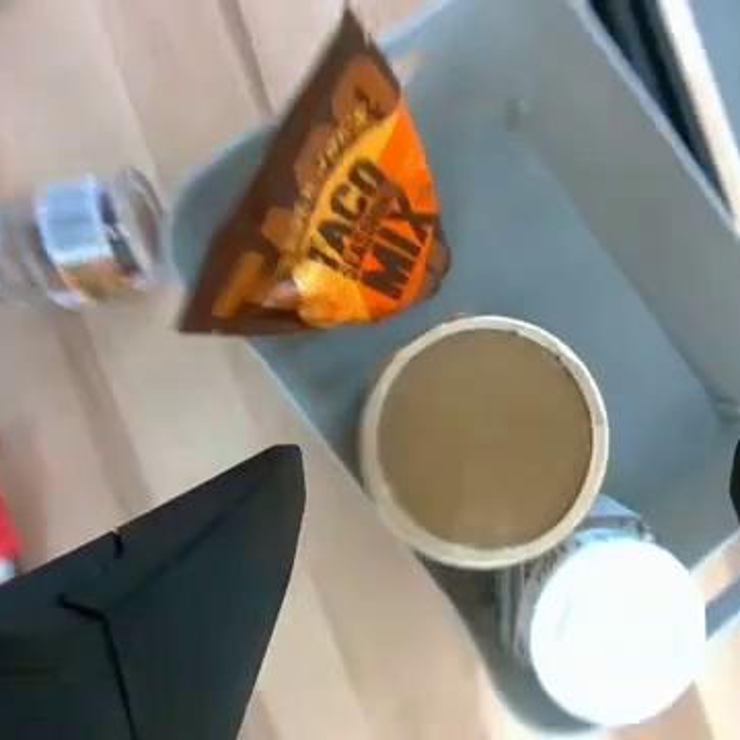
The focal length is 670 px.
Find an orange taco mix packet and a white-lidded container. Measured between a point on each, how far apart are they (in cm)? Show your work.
Orange taco mix packet: at (331, 196), depth ≈ 16.4 cm
White-lidded container: at (615, 630), depth ≈ 16.3 cm
Offset in the image plane ≈ 12.7 cm
Depth offset = 16.4 - 16.3 = 0.1 cm
Distance = sqrt(offset in the image plane^2 + depth offset^2) = sqrt(12.7^2 + 0.1^2) = 12.7 cm
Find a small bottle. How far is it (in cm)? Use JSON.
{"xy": [77, 227], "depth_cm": 21.3}
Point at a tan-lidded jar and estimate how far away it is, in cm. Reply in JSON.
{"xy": [486, 436], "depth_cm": 15.6}
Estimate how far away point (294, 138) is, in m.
0.15
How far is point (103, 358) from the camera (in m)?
0.25
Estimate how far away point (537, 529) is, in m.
0.16
